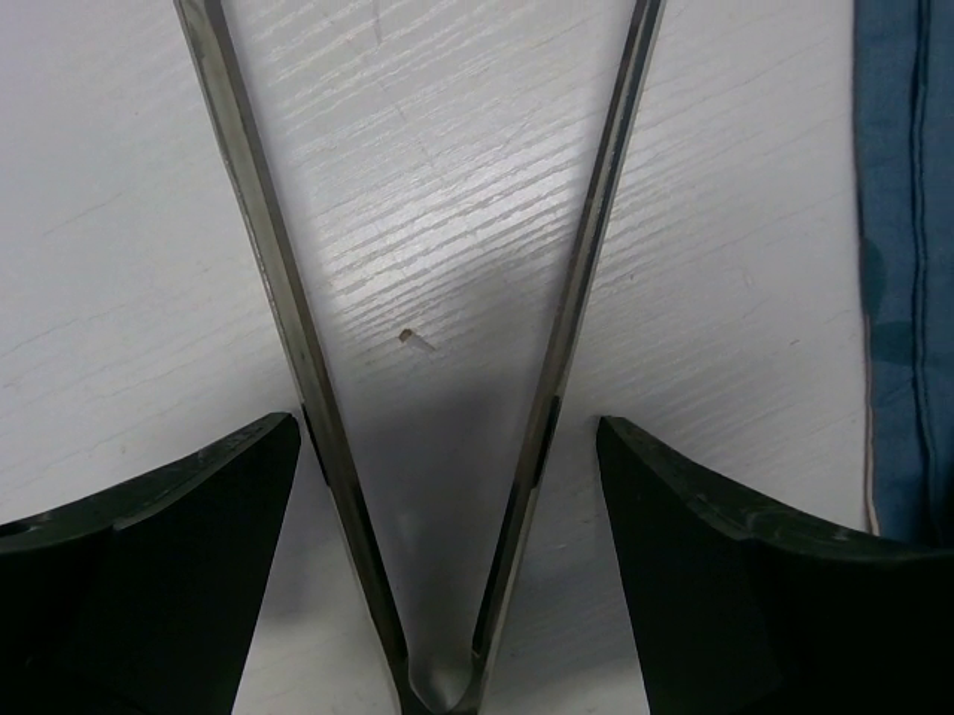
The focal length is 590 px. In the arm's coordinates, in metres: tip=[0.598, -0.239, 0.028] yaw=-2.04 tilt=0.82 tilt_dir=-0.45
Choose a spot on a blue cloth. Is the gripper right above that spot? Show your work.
Blue cloth: pixel (902, 36)
Going straight down, the gripper lands at: (446, 424)
Offset right in the picture ≈ 0.109 m
Offset up in the picture ≈ 0.095 m
Picture right, in the arm's axes = (cos(yaw), sin(yaw)) = (cos(-2.04), sin(-2.04)) = (-0.452, -0.892)
Picture up, in the arm's axes = (-sin(yaw), cos(yaw)) = (0.892, -0.452)
Move = offset right × picture right + offset up × picture up = 0.109 × (-0.452, -0.892) + 0.095 × (0.892, -0.452) = (0.035, -0.140) m
Goal = tip + move = (0.598, -0.239) + (0.035, -0.140) = (0.633, -0.379) m
Length of the move = √(0.035² + (-0.140)²) = 0.144 m
Lined up (within 0.02 m)? 0.144 ≥ 0.02, so no
